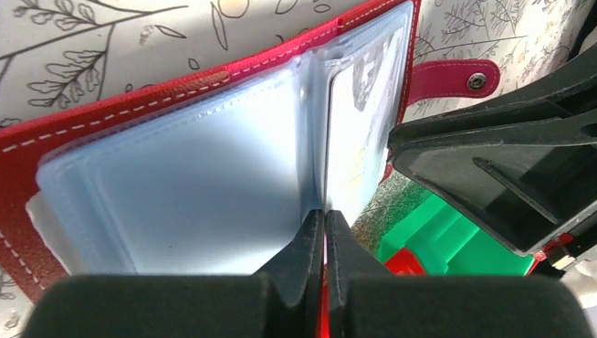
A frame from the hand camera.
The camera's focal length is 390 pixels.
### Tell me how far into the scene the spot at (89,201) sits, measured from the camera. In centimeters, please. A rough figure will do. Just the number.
9

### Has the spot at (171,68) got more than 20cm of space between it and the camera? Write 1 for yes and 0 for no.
0

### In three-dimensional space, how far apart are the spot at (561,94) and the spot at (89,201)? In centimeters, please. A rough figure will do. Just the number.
18

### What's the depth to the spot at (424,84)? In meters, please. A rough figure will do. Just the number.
0.19

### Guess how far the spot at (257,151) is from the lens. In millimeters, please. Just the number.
118

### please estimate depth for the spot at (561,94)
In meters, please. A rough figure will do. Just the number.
0.16

